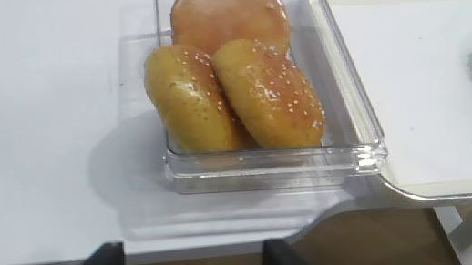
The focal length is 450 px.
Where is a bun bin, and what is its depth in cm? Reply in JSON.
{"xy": [353, 135], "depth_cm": 30.3}
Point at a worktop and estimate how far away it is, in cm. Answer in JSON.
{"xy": [7, 107], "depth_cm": 35.1}
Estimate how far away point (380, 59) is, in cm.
38.6
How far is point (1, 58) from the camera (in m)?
0.383
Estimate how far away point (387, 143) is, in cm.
33.4
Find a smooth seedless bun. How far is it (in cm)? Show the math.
Pixel: (230, 18)
Opposite edges: (171, 21), (288, 21)
Size in the image = 288 − 171 = 117 px
True size ≈ 9.1 cm
Depth = focal length × true size ÷ size in the image = 450 × 9.1 ÷ 117 = 35.0 cm
